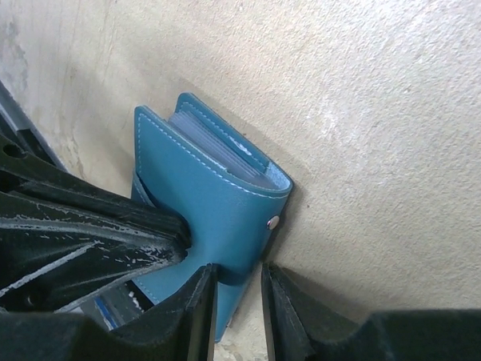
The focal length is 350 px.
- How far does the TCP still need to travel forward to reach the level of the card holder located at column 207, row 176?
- 2.2 centimeters
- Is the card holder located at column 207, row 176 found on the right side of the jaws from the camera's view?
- no
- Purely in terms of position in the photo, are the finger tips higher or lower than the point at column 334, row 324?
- higher
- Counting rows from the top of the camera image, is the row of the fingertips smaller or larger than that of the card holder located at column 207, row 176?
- larger
